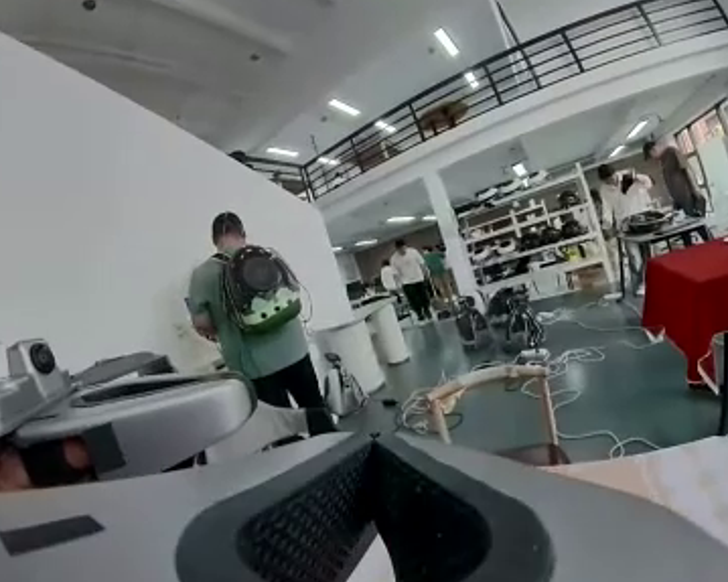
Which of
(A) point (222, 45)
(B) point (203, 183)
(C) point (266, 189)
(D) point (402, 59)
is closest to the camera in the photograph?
(B) point (203, 183)

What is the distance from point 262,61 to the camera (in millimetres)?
5338

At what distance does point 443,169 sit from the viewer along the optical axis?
4.332 m

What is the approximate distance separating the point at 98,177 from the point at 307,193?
4.411 metres

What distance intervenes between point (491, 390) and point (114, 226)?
9.655 ft

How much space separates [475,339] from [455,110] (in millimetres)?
3649

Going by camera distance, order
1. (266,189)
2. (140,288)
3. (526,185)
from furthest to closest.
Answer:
1. (526,185)
2. (266,189)
3. (140,288)

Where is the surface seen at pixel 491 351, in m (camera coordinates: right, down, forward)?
(1.242, 0.597, 2.834)

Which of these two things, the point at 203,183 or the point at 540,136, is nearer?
the point at 203,183

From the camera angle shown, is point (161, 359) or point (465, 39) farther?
point (465, 39)

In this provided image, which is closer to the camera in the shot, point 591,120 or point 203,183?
point 203,183

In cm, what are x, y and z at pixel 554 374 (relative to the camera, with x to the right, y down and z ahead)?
(134.6, 59.5, 192.9)

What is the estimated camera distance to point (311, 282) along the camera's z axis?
317.5cm

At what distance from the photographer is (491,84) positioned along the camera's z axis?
3.621 m

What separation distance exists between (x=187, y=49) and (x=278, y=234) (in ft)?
15.696

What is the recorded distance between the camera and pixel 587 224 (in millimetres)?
3553

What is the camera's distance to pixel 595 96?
291.4 cm

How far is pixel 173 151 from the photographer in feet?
7.466

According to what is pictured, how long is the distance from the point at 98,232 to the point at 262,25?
17.035 ft

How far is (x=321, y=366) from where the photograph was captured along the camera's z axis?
106.76 inches

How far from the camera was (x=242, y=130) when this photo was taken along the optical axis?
6.994 m

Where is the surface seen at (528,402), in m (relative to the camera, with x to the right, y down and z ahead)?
(1.036, 0.712, 1.747)

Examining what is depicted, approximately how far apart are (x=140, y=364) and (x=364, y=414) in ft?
5.697
